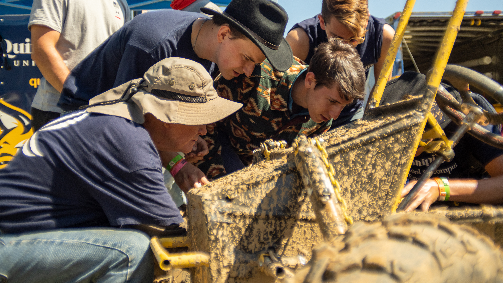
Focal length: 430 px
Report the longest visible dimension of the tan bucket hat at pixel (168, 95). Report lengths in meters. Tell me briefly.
Approximately 0.35 meters.
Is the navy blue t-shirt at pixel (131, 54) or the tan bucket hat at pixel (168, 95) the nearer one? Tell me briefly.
Looks like the tan bucket hat.
